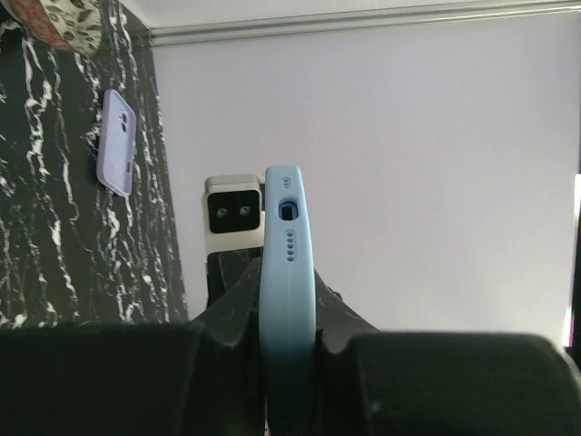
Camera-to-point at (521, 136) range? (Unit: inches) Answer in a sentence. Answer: The distance between the lens and the point at (521, 136) is 31.7 inches.
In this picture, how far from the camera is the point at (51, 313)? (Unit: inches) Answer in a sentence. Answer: The range from the camera to the point at (51, 313) is 14.7 inches.
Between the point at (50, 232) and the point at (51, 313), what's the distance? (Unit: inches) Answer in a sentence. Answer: As the crow flies, the point at (50, 232) to the point at (51, 313) is 3.5 inches.
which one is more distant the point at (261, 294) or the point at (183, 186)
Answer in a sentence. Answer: Comparing how far the point at (261, 294) and the point at (183, 186) are from the camera, the farther is the point at (183, 186).
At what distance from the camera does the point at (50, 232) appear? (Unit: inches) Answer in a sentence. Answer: The image puts the point at (50, 232) at a depth of 15.1 inches.
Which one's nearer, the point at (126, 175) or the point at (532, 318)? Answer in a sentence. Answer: Of the point at (126, 175) and the point at (532, 318), the camera is closer to the point at (126, 175).
